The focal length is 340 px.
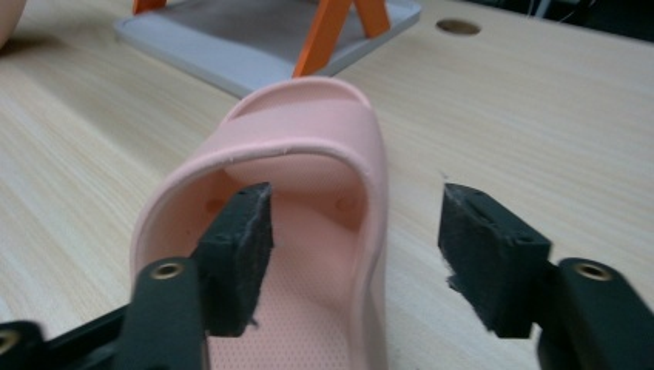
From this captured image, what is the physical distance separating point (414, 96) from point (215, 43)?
0.626 ft

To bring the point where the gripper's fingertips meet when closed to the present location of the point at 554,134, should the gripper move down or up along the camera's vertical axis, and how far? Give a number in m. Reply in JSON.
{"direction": "up", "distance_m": 0.042}

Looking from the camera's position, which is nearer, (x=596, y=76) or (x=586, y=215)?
(x=586, y=215)

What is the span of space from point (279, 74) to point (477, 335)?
0.225m

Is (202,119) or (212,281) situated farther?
(202,119)

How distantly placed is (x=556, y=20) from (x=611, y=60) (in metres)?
1.766

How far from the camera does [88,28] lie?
1.203 ft

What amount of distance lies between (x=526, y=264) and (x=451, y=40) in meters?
0.339

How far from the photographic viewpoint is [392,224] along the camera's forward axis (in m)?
0.183

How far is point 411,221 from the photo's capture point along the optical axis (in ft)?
0.605

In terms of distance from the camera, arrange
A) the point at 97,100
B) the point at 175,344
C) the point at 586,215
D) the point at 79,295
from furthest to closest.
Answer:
the point at 97,100 > the point at 586,215 > the point at 79,295 > the point at 175,344

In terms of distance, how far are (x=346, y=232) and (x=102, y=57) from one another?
0.998 ft

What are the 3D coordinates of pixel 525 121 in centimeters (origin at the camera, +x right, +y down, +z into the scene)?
(14.9, -4.8, 25.1)

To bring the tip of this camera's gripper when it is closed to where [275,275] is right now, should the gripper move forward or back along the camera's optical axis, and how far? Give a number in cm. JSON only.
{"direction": "forward", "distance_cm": 4.6}

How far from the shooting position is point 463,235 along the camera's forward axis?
85 mm

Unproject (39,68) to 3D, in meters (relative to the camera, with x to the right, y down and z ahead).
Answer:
(-0.261, -0.105, 0.302)

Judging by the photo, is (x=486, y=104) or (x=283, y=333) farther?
(x=486, y=104)

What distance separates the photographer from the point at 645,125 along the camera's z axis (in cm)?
24.8

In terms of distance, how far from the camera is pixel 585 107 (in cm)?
26.4

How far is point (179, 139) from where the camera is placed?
0.764 feet

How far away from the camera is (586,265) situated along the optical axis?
0.215ft

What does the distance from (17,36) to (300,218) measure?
0.396 m

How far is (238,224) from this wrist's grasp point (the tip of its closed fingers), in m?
0.047

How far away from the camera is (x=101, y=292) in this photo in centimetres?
15.5

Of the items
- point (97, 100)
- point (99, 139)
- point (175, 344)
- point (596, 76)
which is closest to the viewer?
point (175, 344)

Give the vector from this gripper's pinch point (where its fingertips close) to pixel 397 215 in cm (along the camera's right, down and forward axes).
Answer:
(3.1, 1.0, 7.6)

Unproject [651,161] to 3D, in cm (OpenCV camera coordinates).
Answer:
(21.5, -1.6, 22.0)
